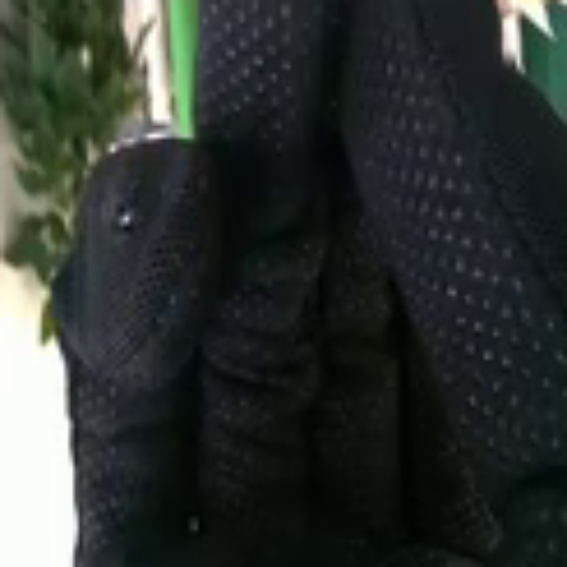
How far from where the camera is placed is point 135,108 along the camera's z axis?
2589 millimetres

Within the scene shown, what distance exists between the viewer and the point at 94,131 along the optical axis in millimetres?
2570

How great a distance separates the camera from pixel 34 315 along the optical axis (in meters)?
2.712

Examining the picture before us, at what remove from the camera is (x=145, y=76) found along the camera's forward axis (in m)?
2.572

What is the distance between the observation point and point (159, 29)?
2521mm

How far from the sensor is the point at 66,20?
2.462 m

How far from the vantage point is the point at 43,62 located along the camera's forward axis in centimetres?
243.8

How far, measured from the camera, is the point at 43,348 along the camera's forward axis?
2.772m

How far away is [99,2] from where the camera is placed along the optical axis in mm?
2487
